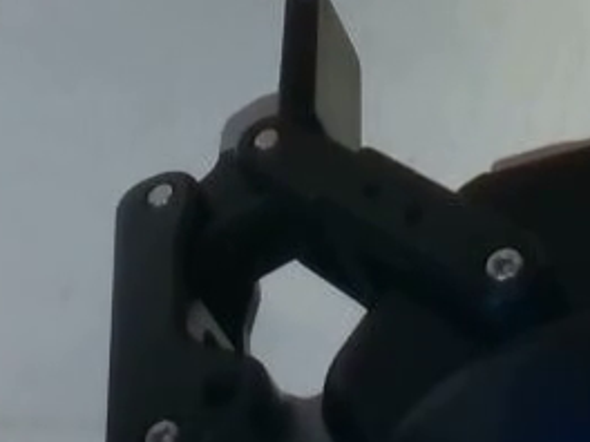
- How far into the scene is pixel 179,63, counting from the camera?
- Depth: 50.2 centimeters.
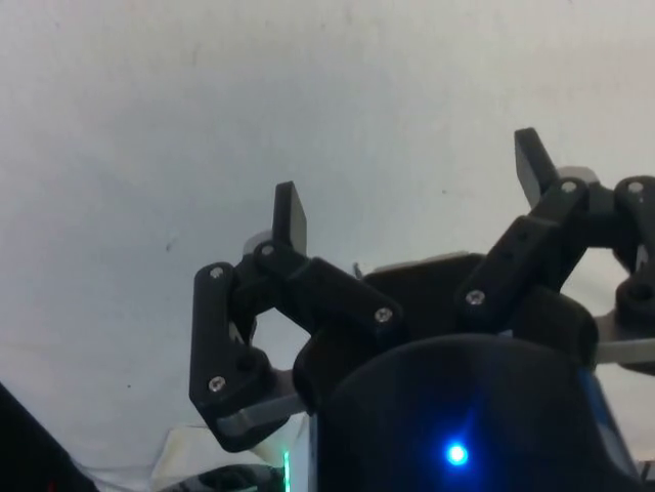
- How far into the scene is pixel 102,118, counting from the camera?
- Depth: 42.8 centimeters.
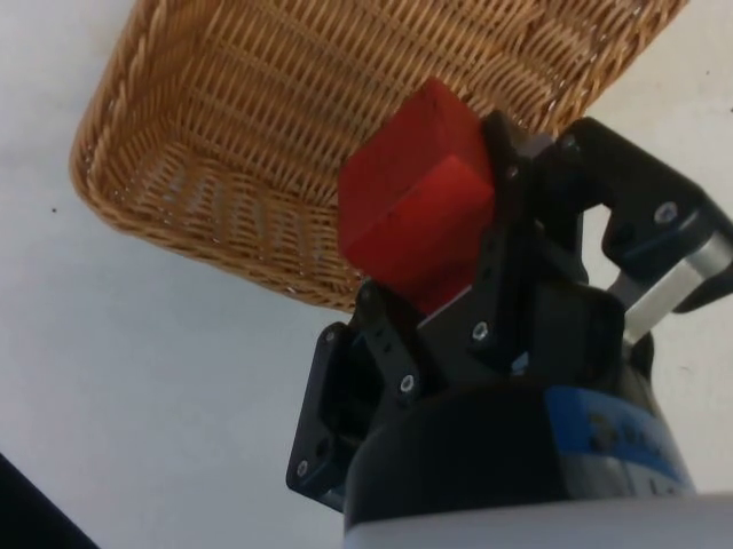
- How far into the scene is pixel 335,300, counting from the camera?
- Depth: 38.3 centimeters.
